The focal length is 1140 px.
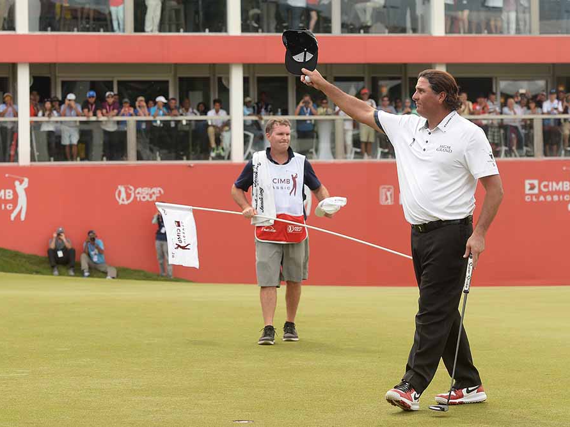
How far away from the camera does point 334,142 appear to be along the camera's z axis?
97.1 feet

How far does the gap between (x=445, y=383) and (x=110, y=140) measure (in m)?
21.3

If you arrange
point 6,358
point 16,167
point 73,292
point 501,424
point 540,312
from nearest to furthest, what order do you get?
point 501,424 → point 6,358 → point 540,312 → point 73,292 → point 16,167

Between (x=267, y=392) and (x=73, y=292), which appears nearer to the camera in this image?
(x=267, y=392)

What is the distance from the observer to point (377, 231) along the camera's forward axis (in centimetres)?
2977

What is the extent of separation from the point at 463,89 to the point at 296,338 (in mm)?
23481

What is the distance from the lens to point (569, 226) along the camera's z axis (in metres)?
30.4

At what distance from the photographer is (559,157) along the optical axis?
30.4 metres

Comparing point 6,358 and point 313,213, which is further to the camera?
point 313,213

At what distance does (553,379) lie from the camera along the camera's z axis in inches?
341

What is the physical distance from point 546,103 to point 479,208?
4182mm

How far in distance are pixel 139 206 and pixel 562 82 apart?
548 inches

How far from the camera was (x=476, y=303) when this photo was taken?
1697 cm

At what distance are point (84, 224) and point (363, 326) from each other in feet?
56.0

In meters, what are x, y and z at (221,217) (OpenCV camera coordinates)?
(-1.65, 0.09, 29.29)

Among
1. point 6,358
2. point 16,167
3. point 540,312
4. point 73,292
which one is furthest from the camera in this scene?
point 16,167

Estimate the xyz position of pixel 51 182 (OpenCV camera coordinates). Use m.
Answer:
(-5.93, -0.79, 28.77)

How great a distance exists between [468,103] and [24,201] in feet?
39.8

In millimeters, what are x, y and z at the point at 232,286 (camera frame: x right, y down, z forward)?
(-1071, 1483, 23181)

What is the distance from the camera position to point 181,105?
106 ft

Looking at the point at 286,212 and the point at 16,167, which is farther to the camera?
the point at 16,167

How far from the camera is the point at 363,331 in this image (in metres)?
12.3

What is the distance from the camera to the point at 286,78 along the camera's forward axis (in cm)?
3328
